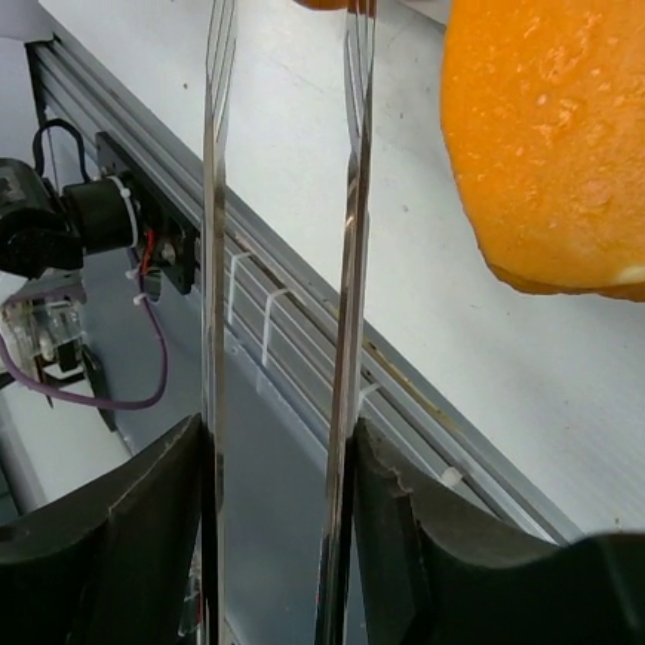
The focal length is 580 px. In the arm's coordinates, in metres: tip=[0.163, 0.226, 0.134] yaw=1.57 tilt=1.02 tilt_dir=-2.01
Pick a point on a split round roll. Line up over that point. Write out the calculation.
Split round roll: at (610, 125)
Spot straight below the gripper: (565, 320)
Offset right in the image ≈ 0.043 m
Offset up in the image ≈ 0.075 m
Image right, in the arm's axes = (cos(yaw), sin(yaw)) = (cos(1.57), sin(1.57)) = (0.001, 1.000)
Image up, in the arm's axes = (-sin(yaw), cos(yaw)) = (-1.000, 0.001)
Move = offset right × image right + offset up × image up = 0.043 × (0.001, 1.000) + 0.075 × (-1.000, 0.001) = (-0.075, 0.043) m
Target = tip + move = (0.163, 0.226) + (-0.075, 0.043) = (0.088, 0.269) m
Length of the move = √((-0.075)² + 0.043²) = 0.086 m
Lined up before the move (within 0.02 m)? 0.086 ≥ 0.02, so no
